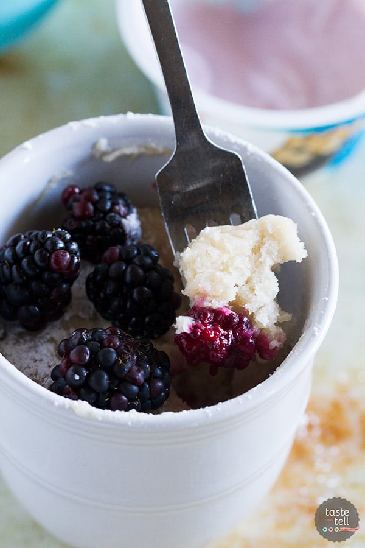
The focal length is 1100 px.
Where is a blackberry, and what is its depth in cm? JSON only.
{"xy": [111, 370], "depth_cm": 26.4}
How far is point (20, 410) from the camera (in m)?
0.262
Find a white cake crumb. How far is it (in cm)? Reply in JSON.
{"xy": [241, 267], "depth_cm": 28.4}
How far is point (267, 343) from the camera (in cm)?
28.5
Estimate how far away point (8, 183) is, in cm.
30.0
